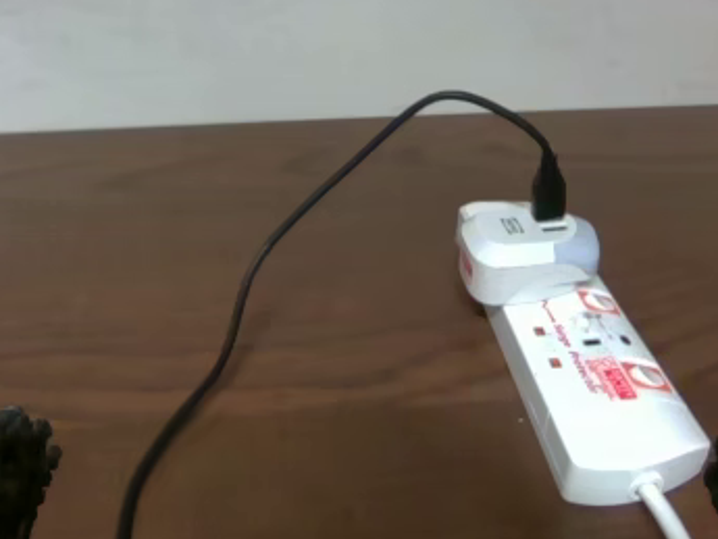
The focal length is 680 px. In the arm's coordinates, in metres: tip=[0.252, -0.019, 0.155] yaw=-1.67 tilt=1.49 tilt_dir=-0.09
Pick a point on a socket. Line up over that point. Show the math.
Socket: pixel (590, 375)
Going straight down, the gripper lands: below the picture
Offset right in the picture ≈ 0.097 m
Offset up in the picture ≈ 0.168 m
Picture right, in the arm's axes = (cos(yaw), sin(yaw)) = (cos(-1.67), sin(-1.67)) = (-0.099, -0.995)
Picture up, in the arm's axes = (-sin(yaw), cos(yaw)) = (0.995, -0.099)
Move = offset right × picture right + offset up × picture up = 0.097 × (-0.099, -0.995) + 0.168 × (0.995, -0.099) = (0.158, -0.113) m
Target = tip + move = (0.252, -0.019) + (0.158, -0.113) = (0.410, -0.132) m
Distance to move = √(0.158² + (-0.113)²) = 0.194 m
Lined up already (within 0.02 m)? 0.194 ≥ 0.02, so no
